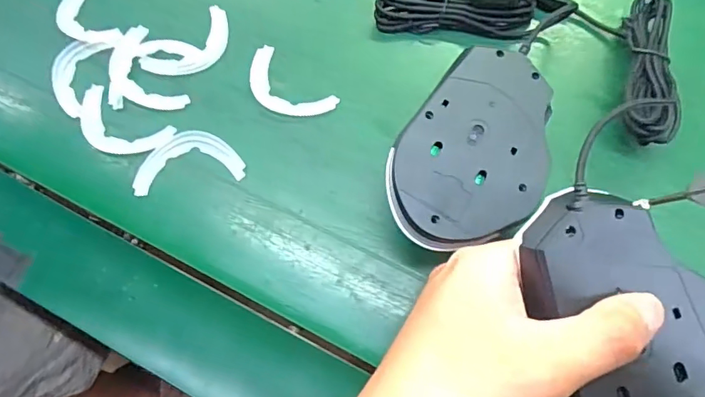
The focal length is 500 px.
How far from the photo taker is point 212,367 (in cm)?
24.7

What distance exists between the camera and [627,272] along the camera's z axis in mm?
200

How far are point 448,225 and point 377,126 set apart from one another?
0.09m

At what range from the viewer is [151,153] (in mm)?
300

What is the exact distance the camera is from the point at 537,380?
0.18m

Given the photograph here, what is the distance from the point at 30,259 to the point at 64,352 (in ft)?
1.02

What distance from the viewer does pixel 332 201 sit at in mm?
288

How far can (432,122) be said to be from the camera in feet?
0.82

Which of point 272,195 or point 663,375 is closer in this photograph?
point 663,375

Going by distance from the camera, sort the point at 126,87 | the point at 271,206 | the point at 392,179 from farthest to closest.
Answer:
the point at 126,87, the point at 271,206, the point at 392,179

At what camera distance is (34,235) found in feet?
0.93

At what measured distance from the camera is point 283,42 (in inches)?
12.99

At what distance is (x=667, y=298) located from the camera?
0.20m

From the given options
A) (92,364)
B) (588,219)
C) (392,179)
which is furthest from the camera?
(92,364)

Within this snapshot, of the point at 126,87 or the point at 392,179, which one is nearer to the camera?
the point at 392,179

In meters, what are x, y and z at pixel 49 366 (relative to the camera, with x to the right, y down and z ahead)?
(-0.315, 0.174, 0.516)

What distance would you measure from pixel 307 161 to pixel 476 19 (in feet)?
0.47

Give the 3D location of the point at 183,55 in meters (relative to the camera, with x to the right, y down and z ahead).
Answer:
(-0.112, -0.095, 0.329)

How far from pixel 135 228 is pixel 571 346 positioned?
235 millimetres

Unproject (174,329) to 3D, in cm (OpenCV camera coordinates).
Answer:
(-9.2, 6.8, 25.8)

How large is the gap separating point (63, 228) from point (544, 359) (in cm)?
26.0

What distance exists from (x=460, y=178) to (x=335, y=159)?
8.5 cm
